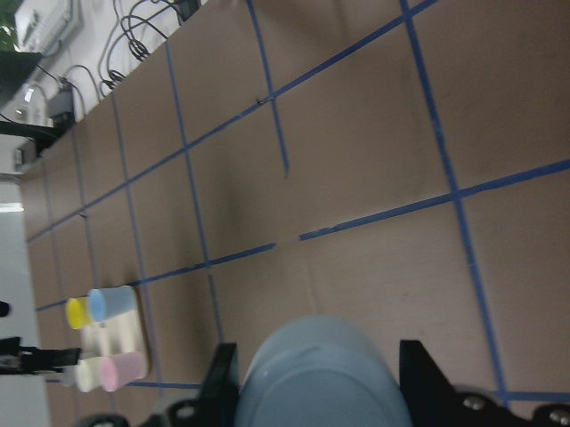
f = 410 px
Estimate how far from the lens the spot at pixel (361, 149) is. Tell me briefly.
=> The spot at pixel (361, 149) sits about 0.577 m away.
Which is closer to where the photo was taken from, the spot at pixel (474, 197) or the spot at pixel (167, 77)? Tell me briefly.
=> The closer one is the spot at pixel (474, 197).
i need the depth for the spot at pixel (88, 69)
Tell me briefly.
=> 1.264 m.
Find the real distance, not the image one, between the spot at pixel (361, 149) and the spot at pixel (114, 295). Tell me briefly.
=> ~0.663 m
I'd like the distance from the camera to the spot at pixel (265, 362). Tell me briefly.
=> Somewhere near 0.148 m.
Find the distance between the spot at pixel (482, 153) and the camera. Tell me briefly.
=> Maybe 0.477 m.
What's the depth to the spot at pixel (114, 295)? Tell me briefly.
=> It's 0.930 m away.
